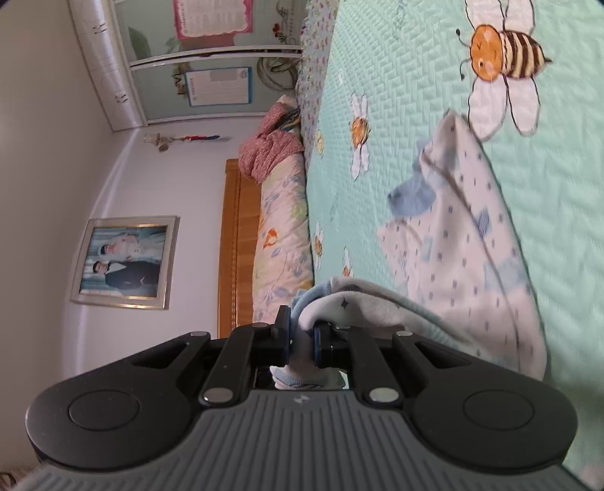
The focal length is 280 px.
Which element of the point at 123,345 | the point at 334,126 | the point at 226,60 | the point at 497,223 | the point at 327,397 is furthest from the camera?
the point at 226,60

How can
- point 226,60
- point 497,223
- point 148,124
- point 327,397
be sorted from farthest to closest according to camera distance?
1. point 148,124
2. point 226,60
3. point 497,223
4. point 327,397

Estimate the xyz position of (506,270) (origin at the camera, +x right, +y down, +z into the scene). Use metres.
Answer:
(0.141, 0.016, 0.159)

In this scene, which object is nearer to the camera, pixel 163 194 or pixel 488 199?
pixel 488 199

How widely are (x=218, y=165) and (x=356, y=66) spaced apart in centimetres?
200.7

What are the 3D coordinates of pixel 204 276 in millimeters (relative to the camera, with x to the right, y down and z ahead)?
(-695, 204, 1869)

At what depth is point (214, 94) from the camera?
232.8 cm

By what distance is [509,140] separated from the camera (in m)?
0.16

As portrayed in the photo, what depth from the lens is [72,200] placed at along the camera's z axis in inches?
71.70

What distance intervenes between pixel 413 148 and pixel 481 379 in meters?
0.31

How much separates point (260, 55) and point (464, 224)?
8.128ft

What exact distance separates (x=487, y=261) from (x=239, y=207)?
1.88 metres

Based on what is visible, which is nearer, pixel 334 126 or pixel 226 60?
pixel 334 126

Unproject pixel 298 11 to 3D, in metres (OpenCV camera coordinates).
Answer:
(-0.048, -1.856, 1.655)

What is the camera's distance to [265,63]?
6.875 ft

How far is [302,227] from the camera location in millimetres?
1231

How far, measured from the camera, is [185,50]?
1847 millimetres

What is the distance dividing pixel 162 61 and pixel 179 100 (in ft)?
1.58

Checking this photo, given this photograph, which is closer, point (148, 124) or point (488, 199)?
point (488, 199)

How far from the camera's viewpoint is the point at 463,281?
8.21 inches

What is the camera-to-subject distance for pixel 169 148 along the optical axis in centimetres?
233.3

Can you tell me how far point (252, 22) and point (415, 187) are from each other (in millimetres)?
2306

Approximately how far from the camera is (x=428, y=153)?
9.81 inches
